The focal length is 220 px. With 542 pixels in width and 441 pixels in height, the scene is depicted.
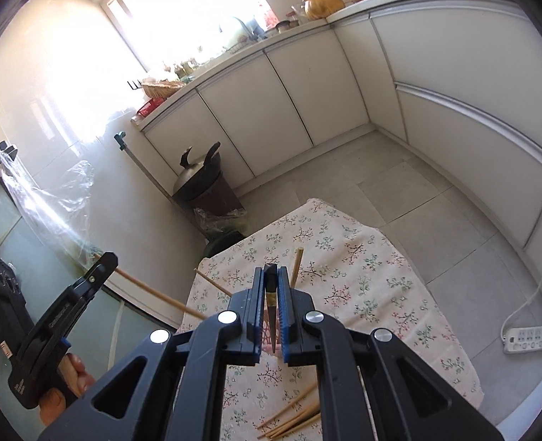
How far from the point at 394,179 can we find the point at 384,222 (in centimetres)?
25.8

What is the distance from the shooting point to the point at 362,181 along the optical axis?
3.254ft

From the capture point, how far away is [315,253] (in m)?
0.505

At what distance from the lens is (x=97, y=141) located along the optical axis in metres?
0.671

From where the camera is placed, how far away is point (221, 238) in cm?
103.3

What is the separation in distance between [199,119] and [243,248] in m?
0.808

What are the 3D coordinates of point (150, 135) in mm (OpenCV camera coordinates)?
(-687, -486, 1053)

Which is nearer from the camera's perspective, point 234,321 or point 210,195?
point 234,321

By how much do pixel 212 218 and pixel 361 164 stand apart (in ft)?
2.749

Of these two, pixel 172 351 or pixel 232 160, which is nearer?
pixel 172 351

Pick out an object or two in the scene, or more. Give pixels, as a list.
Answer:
- dark chopstick [271,313]
- power strip [527,338]

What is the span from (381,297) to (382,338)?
14.02 inches

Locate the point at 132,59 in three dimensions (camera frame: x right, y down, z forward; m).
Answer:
(-1.119, -1.297, 1.136)

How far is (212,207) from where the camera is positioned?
1.108 meters

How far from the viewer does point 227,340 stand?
71 millimetres

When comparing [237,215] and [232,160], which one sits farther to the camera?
[232,160]

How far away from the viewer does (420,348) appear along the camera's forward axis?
0.256 metres

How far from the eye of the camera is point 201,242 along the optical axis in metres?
1.187
